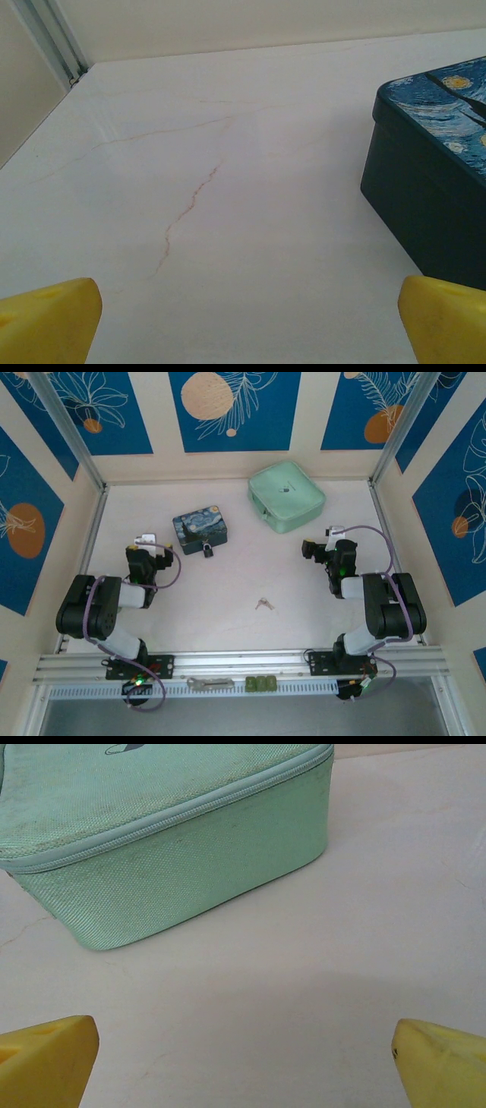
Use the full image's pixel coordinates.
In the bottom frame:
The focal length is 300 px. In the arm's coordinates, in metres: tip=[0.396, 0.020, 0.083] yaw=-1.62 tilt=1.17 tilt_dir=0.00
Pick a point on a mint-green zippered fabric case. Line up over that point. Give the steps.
Mint-green zippered fabric case: at (175, 857)
Spot straight below the gripper: (263, 1083)
Error right in the image ~ -0.044 m
Error up in the image ~ 0.112 m
Image right, in the arm's axes = (cos(yaw), sin(yaw)) = (cos(-1.62), sin(-1.62)) = (-0.049, -0.999)
Image up, in the arm's axes = (-sin(yaw), cos(yaw)) = (0.999, -0.049)
Move = error right * image right + error up * image up = -0.044 * (-0.049, -0.999) + 0.112 * (0.999, -0.049) = (0.114, 0.038) m
New position = tip + move = (0.396, 0.020) + (0.114, 0.038) = (0.510, 0.058) m
Length of the move = sqrt(0.114**2 + 0.038**2) = 0.120 m
Lined up to begin with (within 0.02 m)? 0.120 >= 0.02, so no
